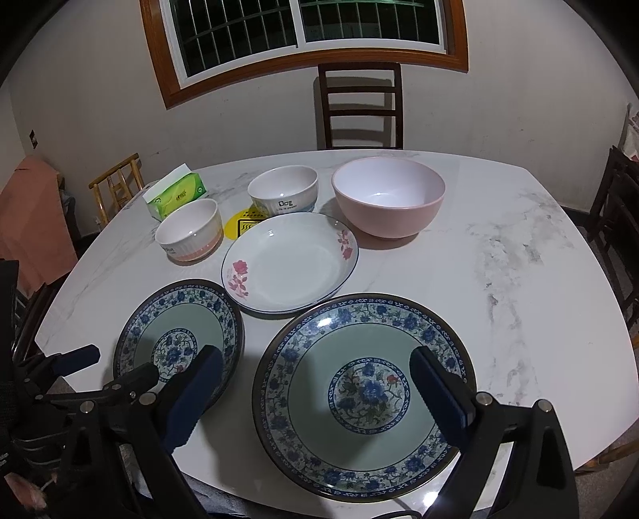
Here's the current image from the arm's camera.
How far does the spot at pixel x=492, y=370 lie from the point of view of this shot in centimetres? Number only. 18.9
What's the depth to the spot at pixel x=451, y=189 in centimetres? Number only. 41.0
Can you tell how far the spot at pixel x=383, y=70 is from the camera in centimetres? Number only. 76.5
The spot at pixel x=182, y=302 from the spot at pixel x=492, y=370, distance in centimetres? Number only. 38.1
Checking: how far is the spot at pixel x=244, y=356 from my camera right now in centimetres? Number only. 24.5
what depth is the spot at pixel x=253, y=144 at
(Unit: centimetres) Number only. 112.0
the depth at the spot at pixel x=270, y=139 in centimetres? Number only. 109.8
